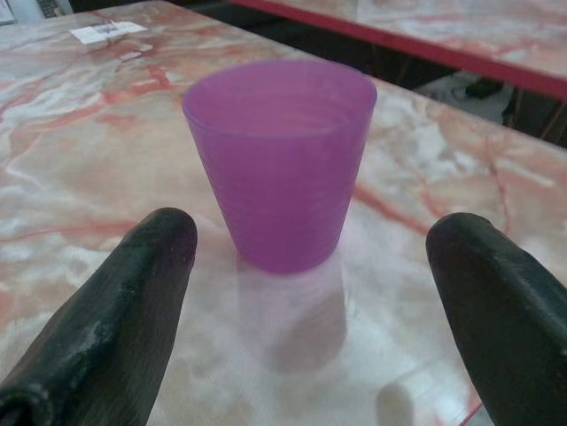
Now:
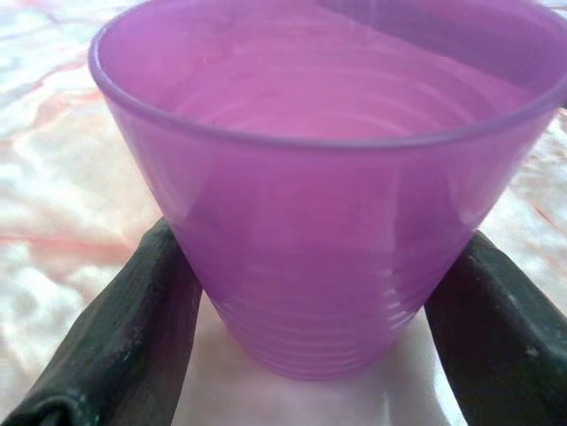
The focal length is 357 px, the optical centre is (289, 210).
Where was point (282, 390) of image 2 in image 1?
[259, 271]
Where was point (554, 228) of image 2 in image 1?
[404, 167]
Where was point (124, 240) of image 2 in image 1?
[132, 218]
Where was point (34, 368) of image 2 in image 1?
hidden
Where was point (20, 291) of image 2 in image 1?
[70, 260]
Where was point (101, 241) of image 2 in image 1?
[115, 222]
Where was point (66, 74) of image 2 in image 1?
[20, 107]
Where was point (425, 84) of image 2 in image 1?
[305, 96]
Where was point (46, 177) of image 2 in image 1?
[49, 189]
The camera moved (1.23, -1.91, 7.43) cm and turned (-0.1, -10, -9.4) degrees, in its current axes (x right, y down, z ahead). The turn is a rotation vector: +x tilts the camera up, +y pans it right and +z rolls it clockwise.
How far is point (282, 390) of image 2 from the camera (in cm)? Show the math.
In image 1: (259, 271)
Lens distortion: small
With the camera's turn undone = (259, 271) rotated by (0.1, 10, 9.4) degrees = (312, 270)
Disparity in y = 270 - 390 = -120 px
Pixels from centre = 270 - 210 = 60 px
Depth = (focal length * move down - pixels from centre * move ahead) / disparity = (357 * (-1.91) - 60 * 7.43) / (-120) = (-681.87 - 445.8) / (-120) = -1127.67 / (-120) = 9.4 cm
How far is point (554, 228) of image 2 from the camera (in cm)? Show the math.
In image 1: (404, 167)
Lens distortion: small
With the camera's turn undone = (404, 167) rotated by (0.1, 10, 9.4) degrees = (484, 189)
Disparity in x = 484 - 554 = -70 px
Pixels from centre = 484 - 289 = 195 px
Depth = (focal length * move right - pixels from centre * move ahead) / disparity = (357 * 1.23 - 195 * 7.43) / (-70) = (439.11 - 1448.85) / (-70) = -1009.74 / (-70) = 14.4 cm
